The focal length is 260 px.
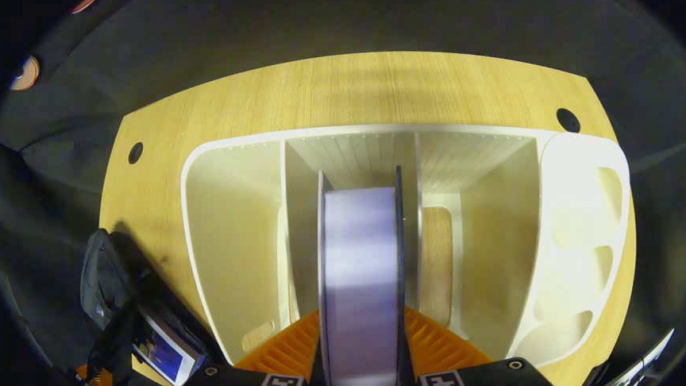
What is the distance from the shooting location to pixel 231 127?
374 millimetres

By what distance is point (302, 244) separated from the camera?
15.9 centimetres

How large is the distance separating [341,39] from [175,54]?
0.845ft

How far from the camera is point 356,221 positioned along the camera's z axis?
0.418 feet

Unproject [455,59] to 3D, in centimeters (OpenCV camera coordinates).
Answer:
(17.6, -24.9, 32.9)

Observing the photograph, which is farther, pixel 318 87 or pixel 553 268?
pixel 318 87

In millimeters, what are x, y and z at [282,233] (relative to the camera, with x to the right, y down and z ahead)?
(-77, 56, 311)

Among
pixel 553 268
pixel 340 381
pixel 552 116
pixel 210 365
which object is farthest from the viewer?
pixel 552 116

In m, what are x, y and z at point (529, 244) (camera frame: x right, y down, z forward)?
(0.130, 0.039, 0.140)

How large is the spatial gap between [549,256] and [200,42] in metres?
0.468

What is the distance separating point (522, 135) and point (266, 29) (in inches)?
12.82

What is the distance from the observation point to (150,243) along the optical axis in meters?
0.358

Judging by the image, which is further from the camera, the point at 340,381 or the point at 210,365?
the point at 340,381

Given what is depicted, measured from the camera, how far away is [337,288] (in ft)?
0.383

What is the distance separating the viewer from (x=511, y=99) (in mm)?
303

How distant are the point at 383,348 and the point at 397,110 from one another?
0.316 m

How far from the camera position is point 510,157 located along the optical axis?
0.155 meters

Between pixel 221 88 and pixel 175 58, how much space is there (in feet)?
0.424

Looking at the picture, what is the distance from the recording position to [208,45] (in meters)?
0.273

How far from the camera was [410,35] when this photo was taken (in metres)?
0.281

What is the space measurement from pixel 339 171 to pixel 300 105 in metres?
0.220

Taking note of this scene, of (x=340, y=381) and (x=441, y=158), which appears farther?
(x=441, y=158)

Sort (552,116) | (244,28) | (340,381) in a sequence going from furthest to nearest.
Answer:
(552,116) > (244,28) > (340,381)
